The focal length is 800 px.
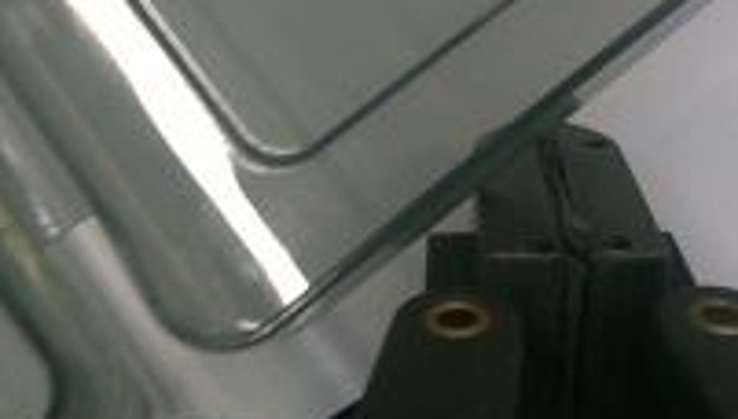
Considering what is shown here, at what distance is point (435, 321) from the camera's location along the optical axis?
72 mm

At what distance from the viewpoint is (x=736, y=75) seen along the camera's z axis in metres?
0.122

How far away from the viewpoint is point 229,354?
0.312ft

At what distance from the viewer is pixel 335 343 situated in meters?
0.090

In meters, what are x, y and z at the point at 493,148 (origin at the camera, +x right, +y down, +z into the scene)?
(0.015, -0.007, 0.094)

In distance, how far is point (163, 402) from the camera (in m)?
0.087

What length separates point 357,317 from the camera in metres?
0.090

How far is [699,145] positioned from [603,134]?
2.0 cm

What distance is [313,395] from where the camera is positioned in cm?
9.4

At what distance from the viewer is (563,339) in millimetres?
78

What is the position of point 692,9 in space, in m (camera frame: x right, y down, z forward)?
(0.052, -0.032, 0.120)

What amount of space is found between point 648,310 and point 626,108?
49 mm

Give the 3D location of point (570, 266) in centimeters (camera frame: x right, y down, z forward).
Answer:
(2.0, 0.6, 7.7)

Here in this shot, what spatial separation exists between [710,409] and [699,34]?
0.083 metres

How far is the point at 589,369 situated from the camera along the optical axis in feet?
0.256
